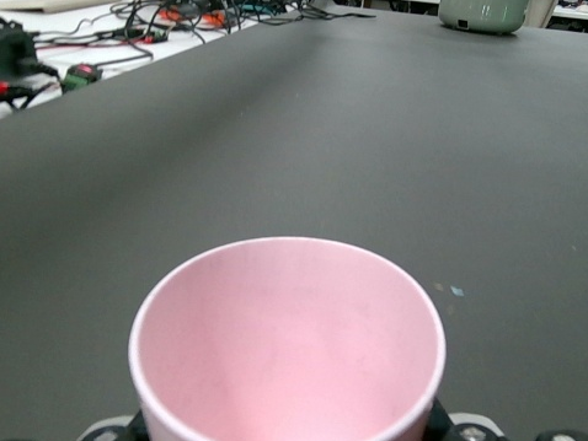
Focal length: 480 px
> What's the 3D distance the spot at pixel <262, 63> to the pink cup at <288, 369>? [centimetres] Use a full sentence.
Measured in 3D, the distance from the spot at pixel <262, 63> to the pink cup at <288, 369> is 69.3 cm.
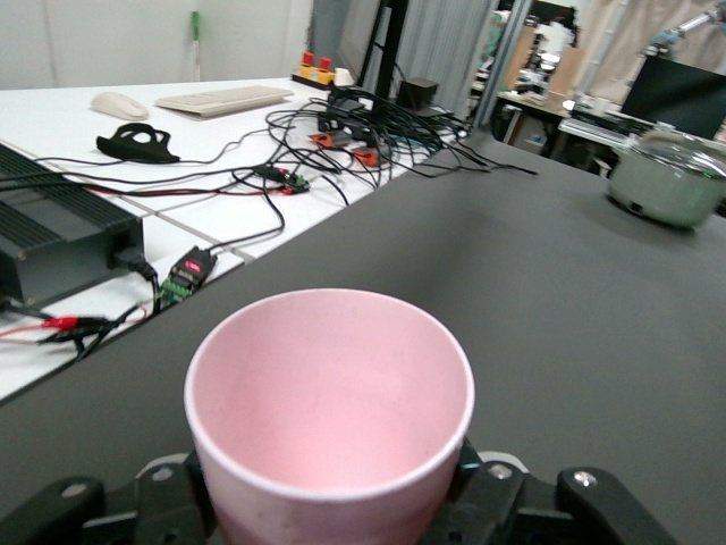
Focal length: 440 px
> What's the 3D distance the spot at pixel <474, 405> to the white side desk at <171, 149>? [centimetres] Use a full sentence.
Measured in 3D, the distance from the spot at pixel <474, 405> to the white side desk at <171, 149> is 67.7 cm.
